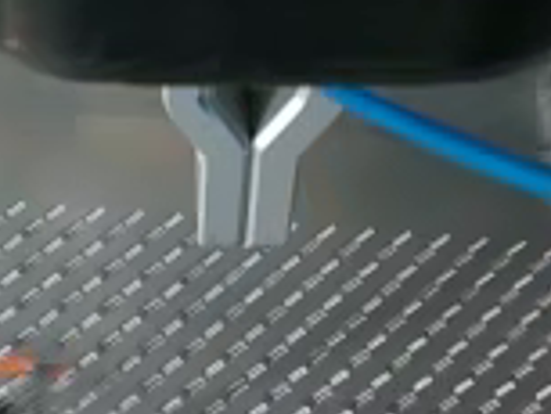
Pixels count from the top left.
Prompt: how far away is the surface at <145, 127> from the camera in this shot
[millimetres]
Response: It's roughly 586 millimetres from the lens.

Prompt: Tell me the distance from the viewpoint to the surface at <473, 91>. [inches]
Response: The surface at <473, 91> sits about 25 inches away.

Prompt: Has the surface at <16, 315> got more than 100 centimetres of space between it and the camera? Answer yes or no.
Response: No

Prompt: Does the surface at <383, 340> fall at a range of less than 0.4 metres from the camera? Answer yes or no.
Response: No

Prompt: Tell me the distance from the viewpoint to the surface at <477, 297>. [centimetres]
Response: It's about 57 centimetres away.

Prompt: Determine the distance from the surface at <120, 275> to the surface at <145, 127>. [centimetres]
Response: That's roughly 9 centimetres.

